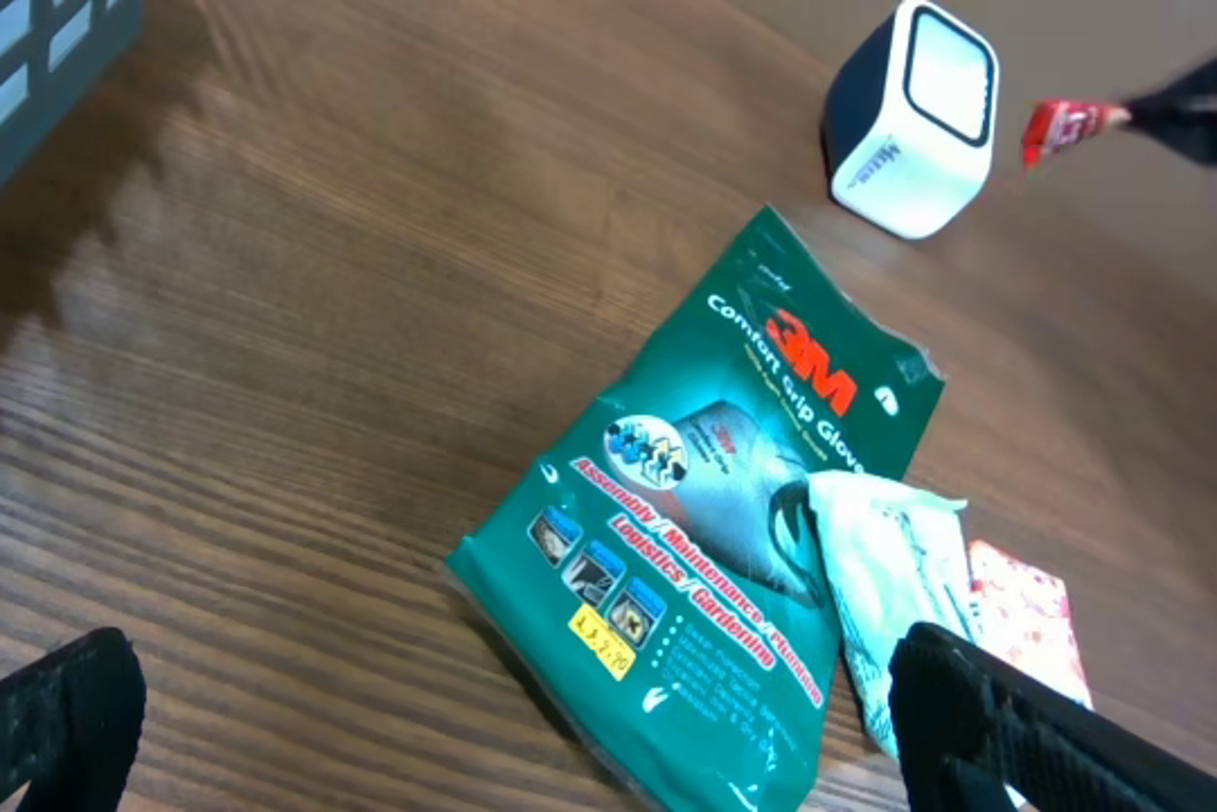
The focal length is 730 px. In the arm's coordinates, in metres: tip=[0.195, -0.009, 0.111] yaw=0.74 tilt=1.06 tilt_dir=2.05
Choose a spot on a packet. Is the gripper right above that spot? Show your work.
Packet: pixel (641, 567)
Where the gripper would land: (314, 762)
Gap right in the image ≈ 0.088 m
Gap up in the image ≈ 0.058 m
Image right, in the arm's axes = (cos(yaw), sin(yaw)) = (cos(0.74), sin(0.74)) = (0.738, 0.674)
Image up, in the arm's axes = (-sin(yaw), cos(yaw)) = (-0.674, 0.738)
Move = gap right * image right + gap up * image up = 0.088 * (0.738, 0.674) + 0.058 * (-0.674, 0.738) = (0.026, 0.102) m
Target = tip + move = (0.195, -0.009) + (0.026, 0.102) = (0.221, 0.093) m
Distance to move = sqrt(0.026^2 + 0.102^2) = 0.105 m
Lined up (within 0.02 m)? 0.105 >= 0.02, so no
